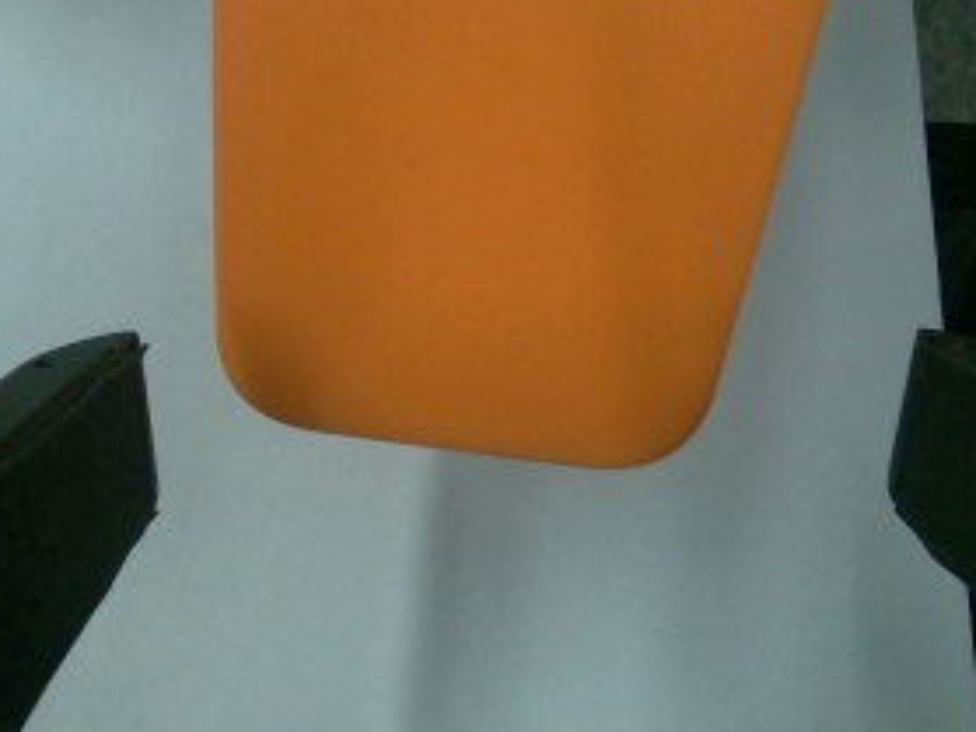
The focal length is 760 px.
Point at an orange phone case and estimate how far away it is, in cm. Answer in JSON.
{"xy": [515, 57], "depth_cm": 9.3}
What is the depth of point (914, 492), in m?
0.079
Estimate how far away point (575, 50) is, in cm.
9.4
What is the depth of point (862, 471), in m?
0.172
